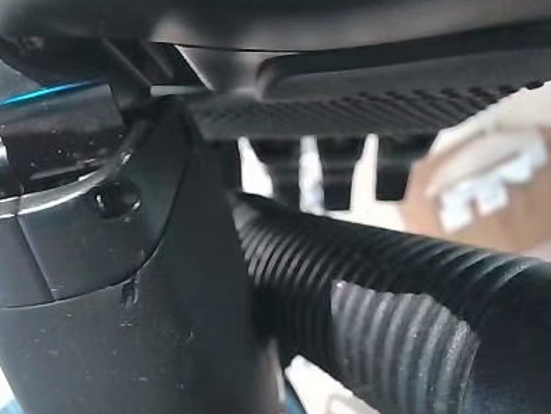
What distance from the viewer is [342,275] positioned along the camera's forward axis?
0.07 metres

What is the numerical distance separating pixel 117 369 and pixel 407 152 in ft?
0.34

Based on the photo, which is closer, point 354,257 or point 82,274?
point 82,274

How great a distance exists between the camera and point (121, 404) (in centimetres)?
6.0

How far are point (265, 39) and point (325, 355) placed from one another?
51mm

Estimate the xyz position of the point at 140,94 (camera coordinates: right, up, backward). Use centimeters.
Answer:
(-1.8, 1.5, -6.0)

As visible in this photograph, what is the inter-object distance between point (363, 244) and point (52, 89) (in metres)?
0.05

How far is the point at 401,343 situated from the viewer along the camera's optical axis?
0.06 m

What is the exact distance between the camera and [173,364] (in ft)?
0.19

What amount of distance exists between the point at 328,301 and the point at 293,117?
0.108ft

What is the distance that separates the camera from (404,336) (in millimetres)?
64

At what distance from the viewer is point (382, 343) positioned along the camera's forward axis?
0.07 meters

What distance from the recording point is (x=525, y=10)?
50mm

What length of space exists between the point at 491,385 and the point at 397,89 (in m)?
0.04

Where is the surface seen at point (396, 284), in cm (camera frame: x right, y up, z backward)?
(2.0, -1.3, -6.8)

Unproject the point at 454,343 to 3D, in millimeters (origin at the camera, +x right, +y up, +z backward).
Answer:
(26, -20, -59)

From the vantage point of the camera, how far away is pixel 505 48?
0.05 m

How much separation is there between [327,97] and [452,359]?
0.141ft

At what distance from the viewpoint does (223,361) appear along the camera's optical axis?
0.06 meters
